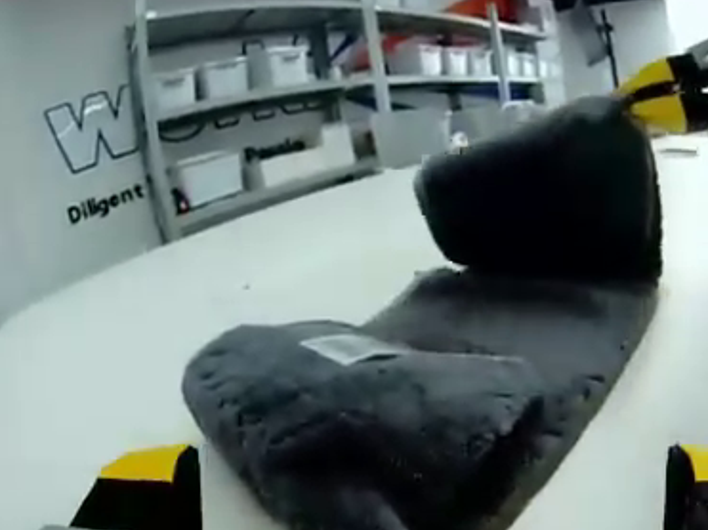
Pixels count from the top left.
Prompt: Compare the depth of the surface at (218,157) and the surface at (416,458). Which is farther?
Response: the surface at (218,157)

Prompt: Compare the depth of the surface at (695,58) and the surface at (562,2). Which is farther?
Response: the surface at (562,2)

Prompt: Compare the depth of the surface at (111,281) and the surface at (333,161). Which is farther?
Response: the surface at (333,161)

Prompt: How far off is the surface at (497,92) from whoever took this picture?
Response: 3.94 m from the camera.

